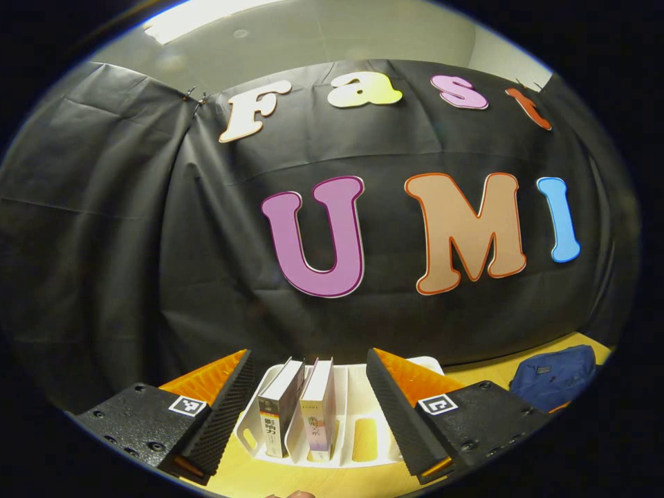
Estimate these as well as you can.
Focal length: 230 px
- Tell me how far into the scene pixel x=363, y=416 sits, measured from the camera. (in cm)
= 34.8
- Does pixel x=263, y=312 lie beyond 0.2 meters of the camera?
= Yes.
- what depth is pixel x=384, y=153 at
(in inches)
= 19.7
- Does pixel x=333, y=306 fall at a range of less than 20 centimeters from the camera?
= No.
